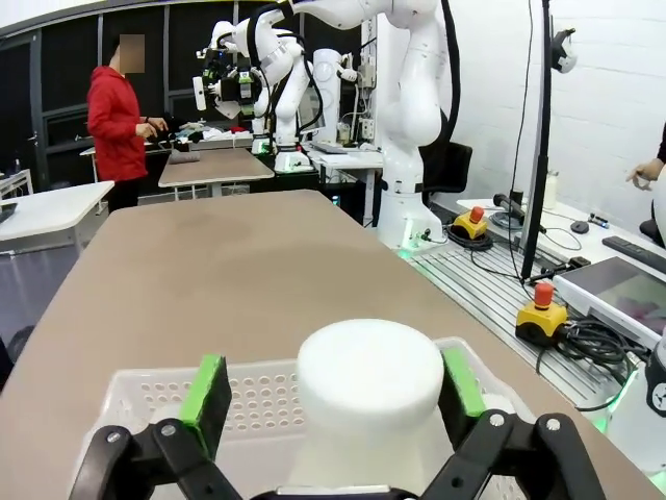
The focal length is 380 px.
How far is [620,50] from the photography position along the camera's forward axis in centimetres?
173.4

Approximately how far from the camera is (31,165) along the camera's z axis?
11.520 ft

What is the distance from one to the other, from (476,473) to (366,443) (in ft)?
0.114

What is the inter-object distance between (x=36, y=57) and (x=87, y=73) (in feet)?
2.495

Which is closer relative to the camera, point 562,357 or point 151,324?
point 151,324

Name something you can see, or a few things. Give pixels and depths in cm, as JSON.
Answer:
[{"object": "cap", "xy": [369, 391], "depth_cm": 10.3}]

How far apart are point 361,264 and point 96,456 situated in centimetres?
55.6

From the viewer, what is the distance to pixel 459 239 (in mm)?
1073

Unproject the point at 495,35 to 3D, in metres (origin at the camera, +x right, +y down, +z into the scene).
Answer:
(1.485, -1.993, 2.766)

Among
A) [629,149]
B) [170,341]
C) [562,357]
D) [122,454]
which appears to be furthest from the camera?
[629,149]

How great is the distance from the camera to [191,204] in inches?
37.62

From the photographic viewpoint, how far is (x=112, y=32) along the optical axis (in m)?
3.285

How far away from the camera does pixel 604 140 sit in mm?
2082

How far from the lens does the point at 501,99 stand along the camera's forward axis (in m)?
2.932

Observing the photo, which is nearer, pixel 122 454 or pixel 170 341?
pixel 122 454

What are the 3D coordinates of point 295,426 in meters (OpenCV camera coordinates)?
(-0.030, 0.140, 0.288)

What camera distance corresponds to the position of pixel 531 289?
0.828 meters

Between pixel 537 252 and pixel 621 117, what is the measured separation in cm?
188.7
